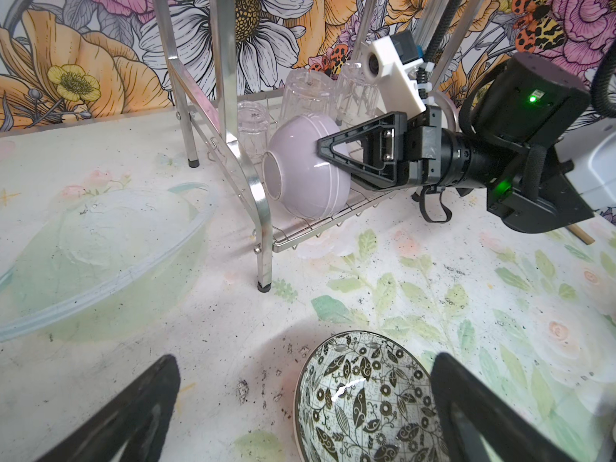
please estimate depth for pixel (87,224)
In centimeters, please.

around 32.3 centimetres

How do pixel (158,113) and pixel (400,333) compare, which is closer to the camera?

pixel (400,333)

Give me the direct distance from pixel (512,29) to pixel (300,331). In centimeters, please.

around 79.8 centimetres

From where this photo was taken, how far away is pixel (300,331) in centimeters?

around 29.6 centimetres

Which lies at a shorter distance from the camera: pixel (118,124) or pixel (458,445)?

pixel (458,445)

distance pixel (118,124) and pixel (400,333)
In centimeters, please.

around 53.2 centimetres

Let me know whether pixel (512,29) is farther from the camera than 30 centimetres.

yes

